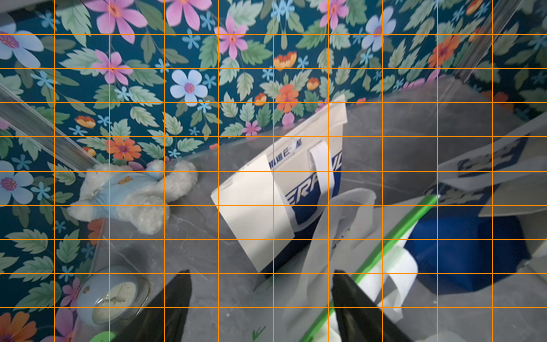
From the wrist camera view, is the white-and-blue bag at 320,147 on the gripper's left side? no
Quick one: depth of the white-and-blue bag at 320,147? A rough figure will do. about 10 inches
